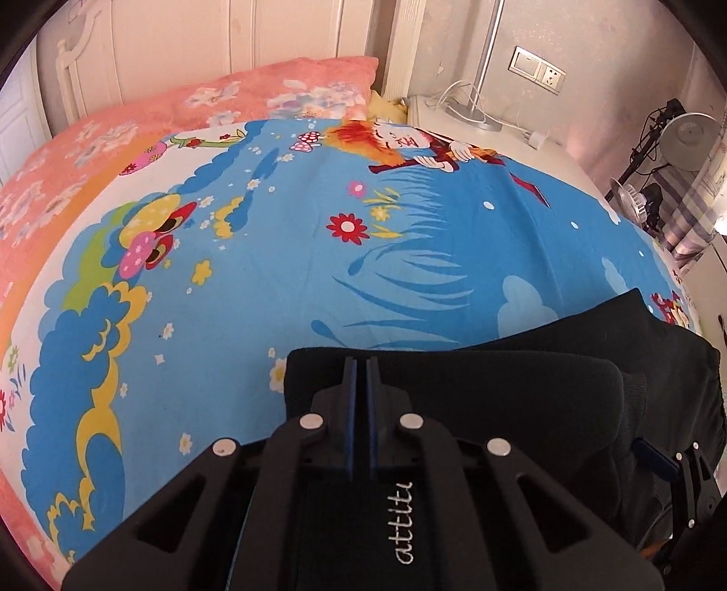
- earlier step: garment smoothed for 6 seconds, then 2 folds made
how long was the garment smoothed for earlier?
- 6 seconds
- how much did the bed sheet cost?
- i can't tell the price of the sheet from a photo.
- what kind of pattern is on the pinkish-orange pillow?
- pale flowers
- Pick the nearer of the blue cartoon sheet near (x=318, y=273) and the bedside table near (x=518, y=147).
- the blue cartoon sheet
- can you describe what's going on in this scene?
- a dark gripper is reaching over a bed with a colorful printed sheet, where a black garment is lying. behind the bed there's a white headboard, and a white surface with a metal stand sits near a wall outlet.
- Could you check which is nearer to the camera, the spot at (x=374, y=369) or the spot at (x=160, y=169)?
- the spot at (x=374, y=369)
